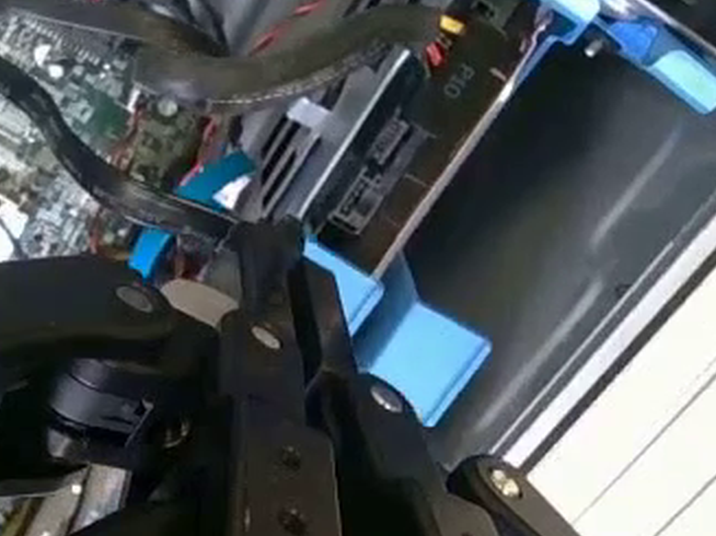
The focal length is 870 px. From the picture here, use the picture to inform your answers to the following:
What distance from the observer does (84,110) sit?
30.8 cm

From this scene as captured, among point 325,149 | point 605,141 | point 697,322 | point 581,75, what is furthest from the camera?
point 697,322

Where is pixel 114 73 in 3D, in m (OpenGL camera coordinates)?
(-0.086, 0.069, -0.304)

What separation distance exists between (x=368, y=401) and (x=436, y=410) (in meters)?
0.089

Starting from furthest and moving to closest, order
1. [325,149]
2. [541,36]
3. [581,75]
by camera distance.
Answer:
[581,75] → [325,149] → [541,36]

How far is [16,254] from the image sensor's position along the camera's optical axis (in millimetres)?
322

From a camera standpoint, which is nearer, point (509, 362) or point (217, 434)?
point (217, 434)

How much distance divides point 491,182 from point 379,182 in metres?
0.103

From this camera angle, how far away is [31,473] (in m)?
0.101

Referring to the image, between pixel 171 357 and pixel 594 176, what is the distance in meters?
0.160

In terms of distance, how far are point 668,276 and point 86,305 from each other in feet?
0.431

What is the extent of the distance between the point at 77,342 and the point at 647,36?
0.141m

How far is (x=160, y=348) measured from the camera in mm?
108

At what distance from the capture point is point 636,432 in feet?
1.310

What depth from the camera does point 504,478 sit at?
12.1 cm

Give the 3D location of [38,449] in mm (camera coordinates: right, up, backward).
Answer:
(-40, -23, -103)

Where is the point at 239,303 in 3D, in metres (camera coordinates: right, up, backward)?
(-0.018, -0.005, -0.131)

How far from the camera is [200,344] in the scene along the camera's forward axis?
116 millimetres

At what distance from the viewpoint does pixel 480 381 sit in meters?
0.232

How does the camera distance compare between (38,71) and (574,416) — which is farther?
(38,71)

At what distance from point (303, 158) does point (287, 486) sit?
14.7 cm

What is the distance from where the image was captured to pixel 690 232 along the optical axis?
19.0 centimetres
